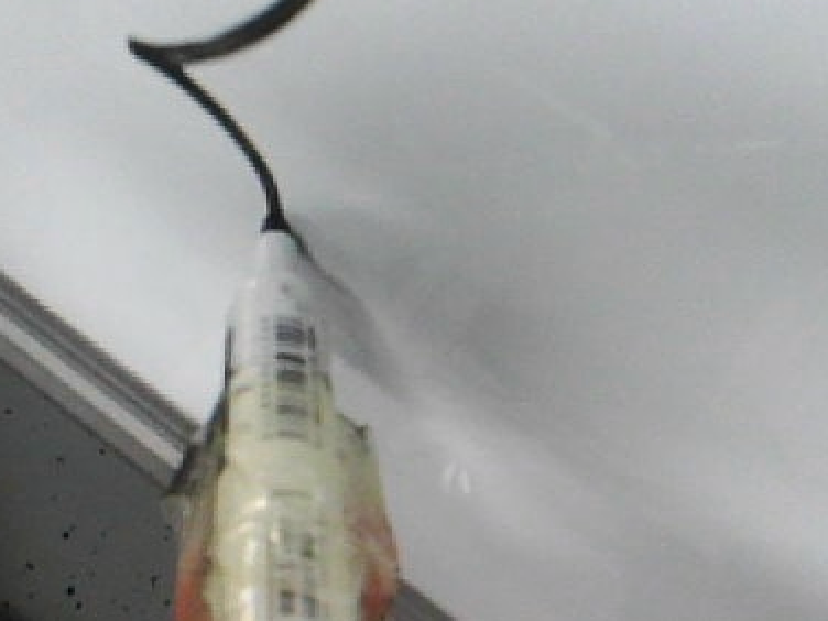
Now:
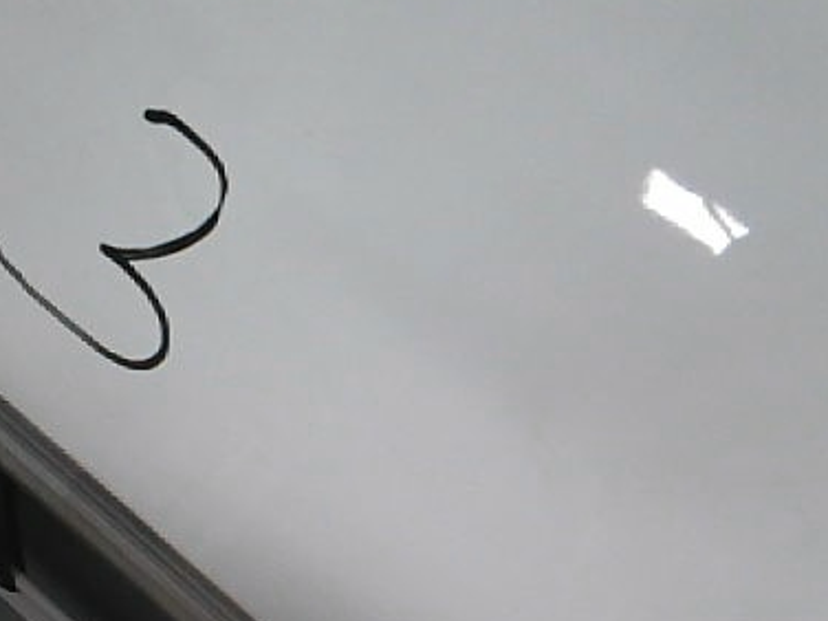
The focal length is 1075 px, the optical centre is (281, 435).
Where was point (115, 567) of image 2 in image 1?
hidden
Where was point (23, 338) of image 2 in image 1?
[56, 210]
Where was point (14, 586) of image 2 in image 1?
hidden
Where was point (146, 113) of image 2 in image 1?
out of view
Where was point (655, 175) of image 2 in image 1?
out of view
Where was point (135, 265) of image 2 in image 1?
[200, 64]
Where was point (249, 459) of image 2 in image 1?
[471, 415]
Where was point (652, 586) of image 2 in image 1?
out of view
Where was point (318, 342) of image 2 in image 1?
[595, 197]
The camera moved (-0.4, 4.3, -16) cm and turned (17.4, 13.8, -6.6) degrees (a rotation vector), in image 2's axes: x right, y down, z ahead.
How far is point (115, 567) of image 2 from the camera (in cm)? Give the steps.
Same point in image 1: hidden, so can't triangulate
Depth ≈ 35.2 cm
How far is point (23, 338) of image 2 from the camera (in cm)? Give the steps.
Same point in image 1: (56, 210)
Lens distortion: small
With the camera's turn undone = (56, 210) rotated by (-17.4, -13.8, 6.6) degrees = (-217, 495)
Shift in x = -217 - 23 = -240 px
Pixels from centre = -217 - 281 = -498 px
Depth = (focal length × move right - pixels from centre × move ahead) / shift = (1075 × (-0.4) - (-498) × (-16)) / (-240) = (-430 - 7968) / (-240) = -8398 / (-240) = 35.0 cm
